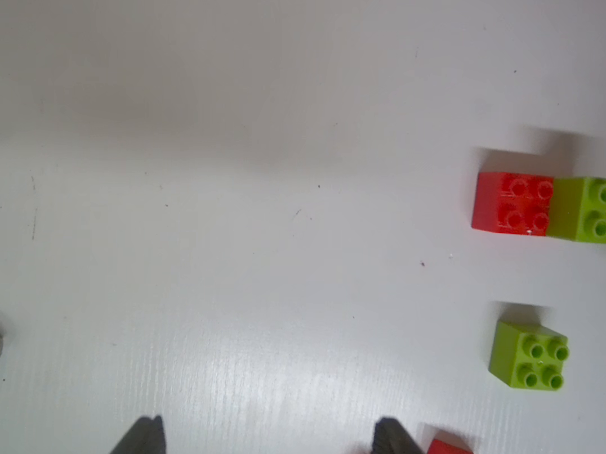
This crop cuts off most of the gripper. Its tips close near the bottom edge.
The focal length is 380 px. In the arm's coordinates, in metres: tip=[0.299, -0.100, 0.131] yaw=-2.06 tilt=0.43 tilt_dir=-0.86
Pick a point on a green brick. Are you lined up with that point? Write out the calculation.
Green brick: at (531, 353)
Going straight down, the gripper lands at: (233, 303)
Error right in the picture ~ 0.169 m
Error up in the picture ~ -0.028 m
Picture right, in the arm's axes = (cos(yaw), sin(yaw)) = (cos(-2.06), sin(-2.06)) = (-0.470, -0.883)
Picture up, in the arm's axes = (-sin(yaw), cos(yaw)) = (0.883, -0.470)
Move = error right * picture right + error up * picture up = 0.169 * (-0.470, -0.883) + (-0.028) * (0.883, -0.470) = (-0.104, -0.136) m
Target = tip + move = (0.299, -0.100) + (-0.104, -0.136) = (0.195, -0.236) m
Length of the move = sqrt((-0.104)**2 + (-0.136)**2) = 0.171 m
Lined up (within 0.02 m)? 0.171 >= 0.02, so no
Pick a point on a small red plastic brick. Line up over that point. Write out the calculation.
Small red plastic brick: at (512, 200)
Going straight down, the gripper lands at: (233, 303)
Error right in the picture ~ 0.156 m
Error up in the picture ~ 0.055 m
Picture right, in the arm's axes = (cos(yaw), sin(yaw)) = (cos(-2.06), sin(-2.06)) = (-0.470, -0.883)
Picture up, in the arm's axes = (-sin(yaw), cos(yaw)) = (0.883, -0.470)
Move = error right * picture right + error up * picture up = 0.156 * (-0.470, -0.883) + 0.055 * (0.883, -0.470) = (-0.025, -0.164) m
Target = tip + move = (0.299, -0.100) + (-0.025, -0.164) = (0.274, -0.264) m
Length of the move = sqrt((-0.025)**2 + (-0.164)**2) = 0.166 m
Lined up to begin with (within 0.02 m)? 0.166 >= 0.02, so no
